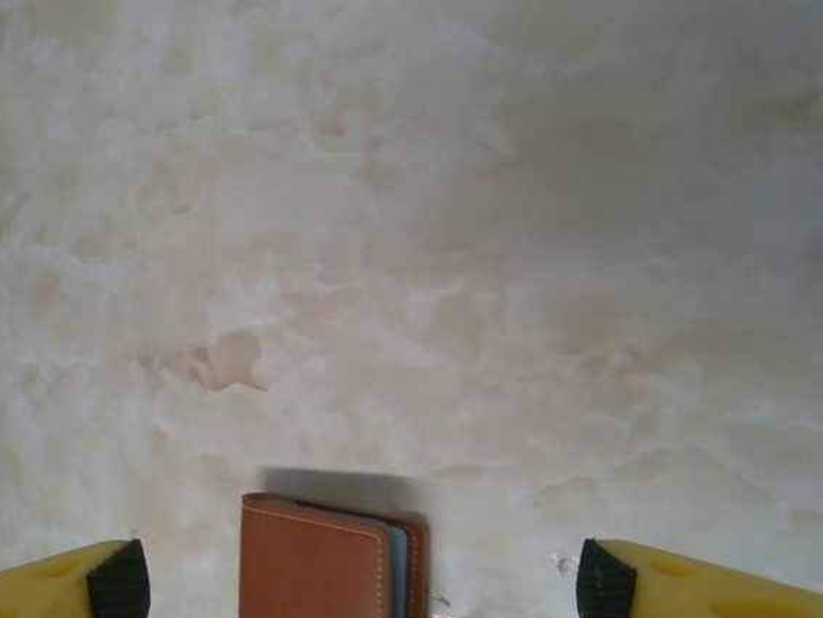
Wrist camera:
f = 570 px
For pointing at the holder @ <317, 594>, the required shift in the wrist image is down.
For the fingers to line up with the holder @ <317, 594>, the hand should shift 0.016 m to the left.
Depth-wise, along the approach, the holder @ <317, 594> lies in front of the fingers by 0.083 m.
